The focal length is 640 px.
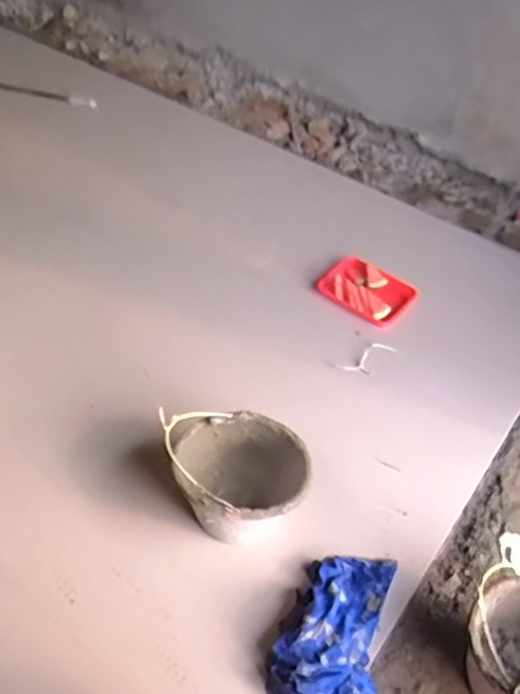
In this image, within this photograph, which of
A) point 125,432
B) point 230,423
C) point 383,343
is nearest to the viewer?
point 230,423

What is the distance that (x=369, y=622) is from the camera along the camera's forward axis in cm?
124.2

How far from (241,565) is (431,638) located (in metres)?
0.412

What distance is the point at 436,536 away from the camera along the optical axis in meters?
1.441

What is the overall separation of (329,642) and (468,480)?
57.1cm

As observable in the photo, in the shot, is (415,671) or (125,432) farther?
(125,432)

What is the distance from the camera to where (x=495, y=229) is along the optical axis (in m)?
2.280

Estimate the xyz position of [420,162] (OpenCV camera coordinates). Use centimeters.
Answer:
(59.7, -68.5, 244.1)

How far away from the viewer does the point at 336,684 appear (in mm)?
1149

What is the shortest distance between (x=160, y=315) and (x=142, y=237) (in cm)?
23.1

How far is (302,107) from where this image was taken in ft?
8.781

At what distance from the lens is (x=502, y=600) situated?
47.77 inches

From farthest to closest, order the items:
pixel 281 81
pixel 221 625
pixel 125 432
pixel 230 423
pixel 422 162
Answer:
pixel 281 81 > pixel 422 162 > pixel 125 432 > pixel 230 423 > pixel 221 625

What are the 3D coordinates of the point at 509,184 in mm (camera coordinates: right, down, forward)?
(876, -571, 2305)

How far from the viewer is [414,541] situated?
1.424 m

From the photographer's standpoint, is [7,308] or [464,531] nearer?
[464,531]

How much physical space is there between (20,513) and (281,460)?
1.916 feet

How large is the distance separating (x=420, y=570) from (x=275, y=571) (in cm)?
31.9

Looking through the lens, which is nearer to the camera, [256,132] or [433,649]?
[433,649]

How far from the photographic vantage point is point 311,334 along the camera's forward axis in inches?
69.11

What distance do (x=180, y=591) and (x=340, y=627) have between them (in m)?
0.325

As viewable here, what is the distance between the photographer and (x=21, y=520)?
1.366 m

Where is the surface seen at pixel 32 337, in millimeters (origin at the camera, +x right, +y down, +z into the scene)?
(-634, -25, 1767)
